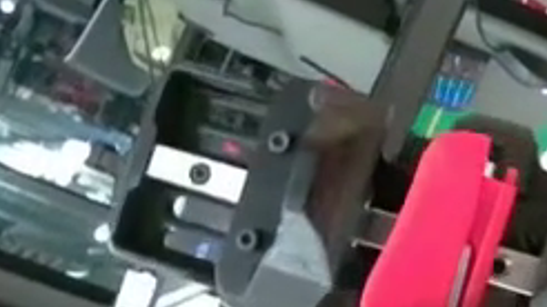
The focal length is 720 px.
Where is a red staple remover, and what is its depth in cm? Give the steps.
Pixel: (425, 288)
Opposite edges: (381, 255), (488, 284)
Size in pixels = sqrt((488 - 381)^2 + (284 - 255)^2) = 111 px
True size ≈ 1.6 cm
Depth = focal length * true size / size in pixels = 720 * 1.6 / 111 = 10.4 cm
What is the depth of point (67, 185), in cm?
354.4
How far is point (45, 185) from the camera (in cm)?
354.5
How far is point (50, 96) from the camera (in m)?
3.57
